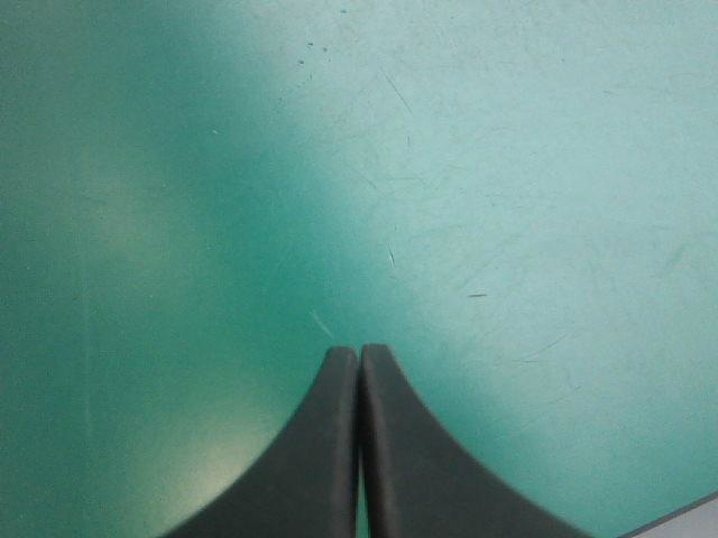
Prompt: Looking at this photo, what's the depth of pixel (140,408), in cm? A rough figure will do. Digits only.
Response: 31

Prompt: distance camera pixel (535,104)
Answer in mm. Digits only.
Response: 315

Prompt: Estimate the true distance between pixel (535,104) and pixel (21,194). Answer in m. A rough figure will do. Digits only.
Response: 0.32

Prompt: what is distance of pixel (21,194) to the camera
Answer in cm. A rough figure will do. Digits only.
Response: 36

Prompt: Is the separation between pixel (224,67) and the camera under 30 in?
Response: Yep.

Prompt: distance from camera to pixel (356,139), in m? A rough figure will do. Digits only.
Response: 0.33

